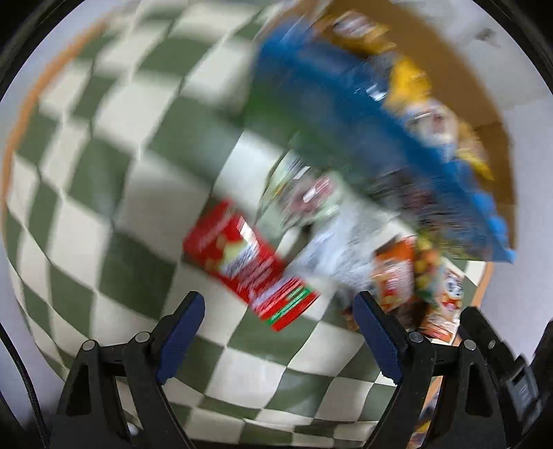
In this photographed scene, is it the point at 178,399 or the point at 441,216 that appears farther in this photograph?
the point at 178,399

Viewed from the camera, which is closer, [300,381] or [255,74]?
[255,74]

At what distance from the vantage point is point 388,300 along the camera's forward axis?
19.4cm

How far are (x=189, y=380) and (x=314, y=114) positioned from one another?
275mm

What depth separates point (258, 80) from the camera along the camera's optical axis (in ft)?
0.298

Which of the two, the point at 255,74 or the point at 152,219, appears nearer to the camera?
the point at 255,74

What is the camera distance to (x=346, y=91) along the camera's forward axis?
3.01 inches

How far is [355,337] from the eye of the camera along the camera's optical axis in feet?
0.732

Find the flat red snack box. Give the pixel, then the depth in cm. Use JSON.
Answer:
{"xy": [249, 269], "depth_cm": 18.6}

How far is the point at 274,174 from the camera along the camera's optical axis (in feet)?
0.584

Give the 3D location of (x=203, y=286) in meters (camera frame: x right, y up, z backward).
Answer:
(-0.069, -0.049, -0.186)

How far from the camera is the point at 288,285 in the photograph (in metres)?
0.195

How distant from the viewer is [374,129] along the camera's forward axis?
0.093 metres

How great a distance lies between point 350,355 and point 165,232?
0.830ft

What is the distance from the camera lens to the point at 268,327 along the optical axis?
0.203 meters

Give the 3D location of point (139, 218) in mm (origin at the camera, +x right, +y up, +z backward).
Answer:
(-126, 14, -164)

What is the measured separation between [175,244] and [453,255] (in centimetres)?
33.5
